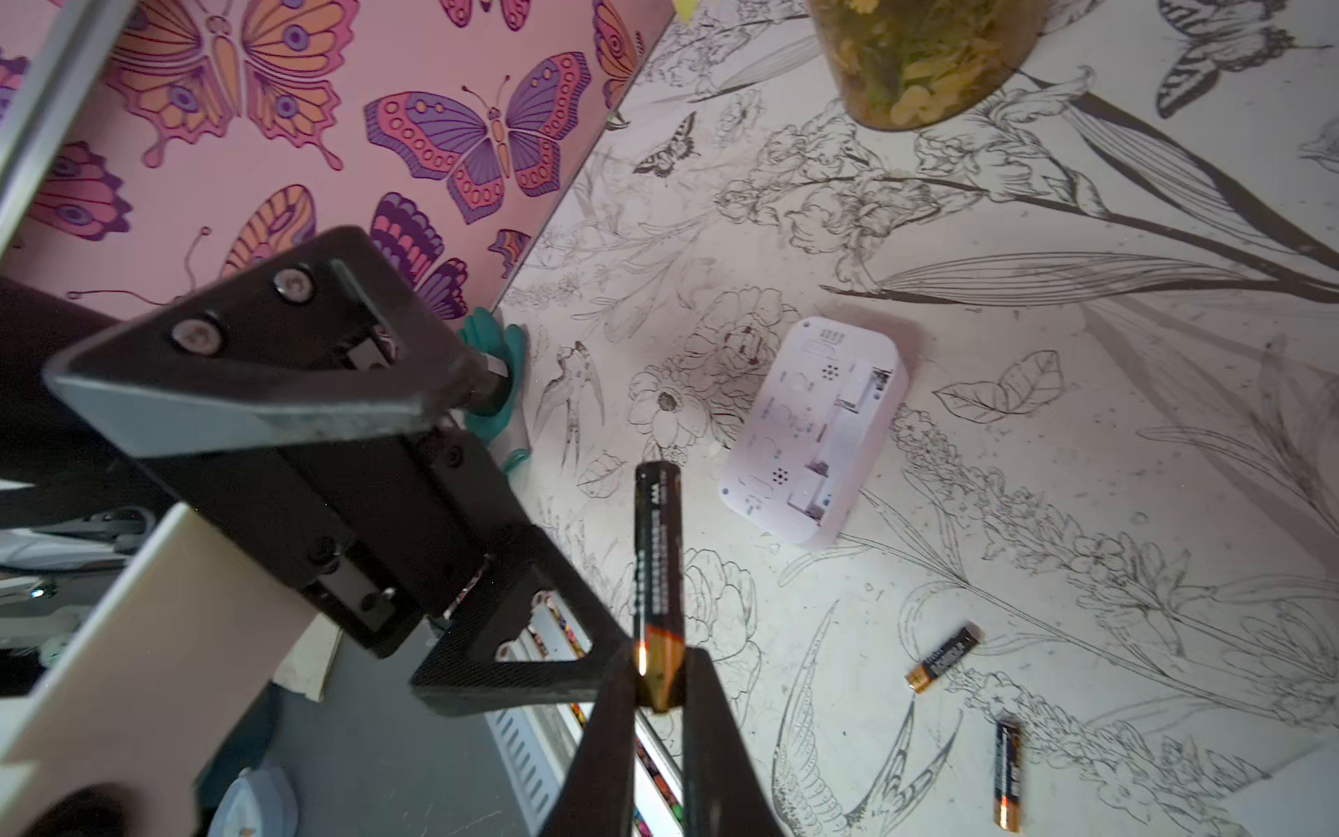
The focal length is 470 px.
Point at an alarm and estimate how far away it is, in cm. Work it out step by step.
Pixel: (812, 428)
Edges: (765, 531), (864, 328)
Apparent size = √((864 - 765)² + (531 - 328)²) = 226 px
True size ≈ 13.6 cm
Distance from the camera = focal length · true size / apparent size = 470 · 13.6 / 226 = 28.3 cm
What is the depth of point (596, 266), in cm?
54.2
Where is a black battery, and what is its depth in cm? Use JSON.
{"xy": [657, 566], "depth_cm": 9.2}
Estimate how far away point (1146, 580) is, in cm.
23.2
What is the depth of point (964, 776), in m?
0.248
